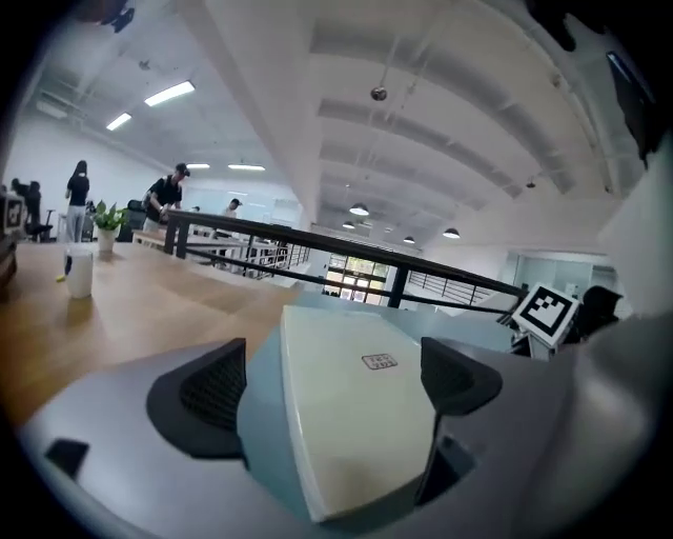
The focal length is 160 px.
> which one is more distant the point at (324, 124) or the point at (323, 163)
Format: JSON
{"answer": "point at (323, 163)"}
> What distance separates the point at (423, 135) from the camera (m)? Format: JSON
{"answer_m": 2.41}
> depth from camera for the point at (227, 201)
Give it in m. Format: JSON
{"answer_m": 4.61}
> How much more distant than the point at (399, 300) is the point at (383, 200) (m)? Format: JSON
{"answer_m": 4.33}
